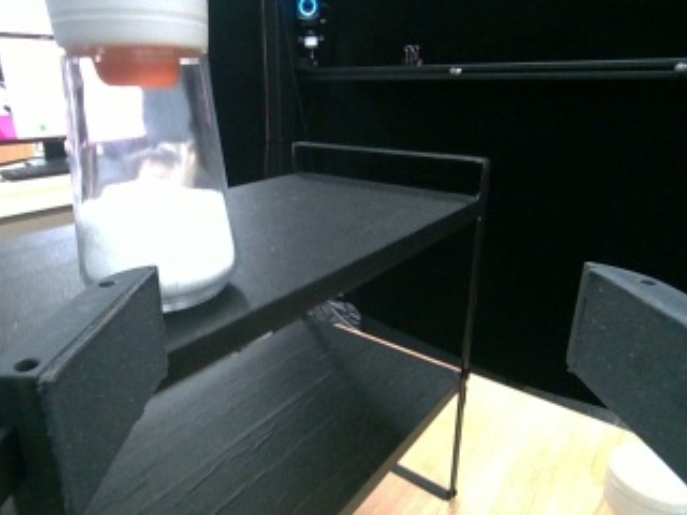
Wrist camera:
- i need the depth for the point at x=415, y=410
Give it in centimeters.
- 38.3 centimeters
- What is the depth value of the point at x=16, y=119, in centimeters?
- 143.0 centimeters
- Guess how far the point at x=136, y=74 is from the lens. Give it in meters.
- 0.157 meters
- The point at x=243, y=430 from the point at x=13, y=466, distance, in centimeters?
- 31.0 centimeters
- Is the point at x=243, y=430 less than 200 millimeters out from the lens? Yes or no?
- no
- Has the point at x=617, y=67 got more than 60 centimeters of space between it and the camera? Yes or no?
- yes
